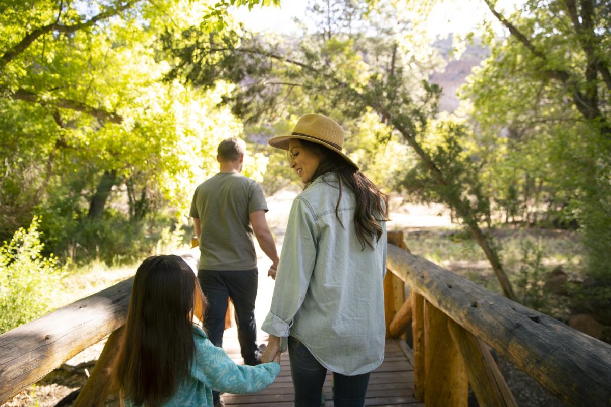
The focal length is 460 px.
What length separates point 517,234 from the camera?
61.0 feet

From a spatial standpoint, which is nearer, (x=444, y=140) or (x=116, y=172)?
(x=444, y=140)

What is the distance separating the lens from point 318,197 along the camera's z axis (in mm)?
1803

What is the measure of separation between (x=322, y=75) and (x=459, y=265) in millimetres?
8757

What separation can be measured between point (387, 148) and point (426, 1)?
8737 mm

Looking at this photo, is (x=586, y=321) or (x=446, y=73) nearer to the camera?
(x=586, y=321)

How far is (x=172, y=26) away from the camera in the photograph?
29.2ft

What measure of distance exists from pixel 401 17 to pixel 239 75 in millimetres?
5975

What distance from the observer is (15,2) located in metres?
7.21

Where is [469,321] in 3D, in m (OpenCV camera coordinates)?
(0.79, 0.57, 2.21)

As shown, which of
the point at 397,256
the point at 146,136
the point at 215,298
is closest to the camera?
the point at 215,298

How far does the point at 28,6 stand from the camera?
24.2ft

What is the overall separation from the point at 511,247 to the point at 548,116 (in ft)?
16.2

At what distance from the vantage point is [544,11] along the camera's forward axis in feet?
28.0

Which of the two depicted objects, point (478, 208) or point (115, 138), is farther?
point (115, 138)

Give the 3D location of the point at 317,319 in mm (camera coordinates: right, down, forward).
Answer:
(47, 455, 1785)

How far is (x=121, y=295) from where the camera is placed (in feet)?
8.96

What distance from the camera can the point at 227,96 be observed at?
838 centimetres

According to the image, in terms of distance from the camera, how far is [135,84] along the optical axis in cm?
971

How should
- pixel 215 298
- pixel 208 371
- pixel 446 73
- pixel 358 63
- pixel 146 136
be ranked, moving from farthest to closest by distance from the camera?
1. pixel 446 73
2. pixel 358 63
3. pixel 146 136
4. pixel 215 298
5. pixel 208 371

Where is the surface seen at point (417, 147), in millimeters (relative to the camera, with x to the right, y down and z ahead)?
(1899, -948, 7758)

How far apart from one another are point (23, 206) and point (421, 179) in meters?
8.62

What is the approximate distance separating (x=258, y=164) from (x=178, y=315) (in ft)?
30.5
